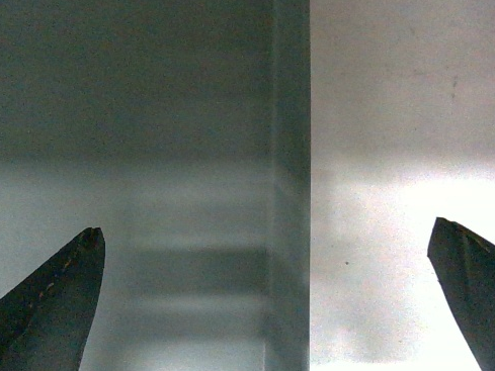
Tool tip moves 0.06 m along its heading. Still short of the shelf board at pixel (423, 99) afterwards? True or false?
false

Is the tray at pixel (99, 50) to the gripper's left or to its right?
left

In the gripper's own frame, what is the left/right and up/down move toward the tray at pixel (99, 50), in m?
left 0.051, up 0.032

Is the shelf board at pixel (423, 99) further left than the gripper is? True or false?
false

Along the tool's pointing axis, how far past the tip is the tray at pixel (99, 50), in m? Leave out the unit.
0.052

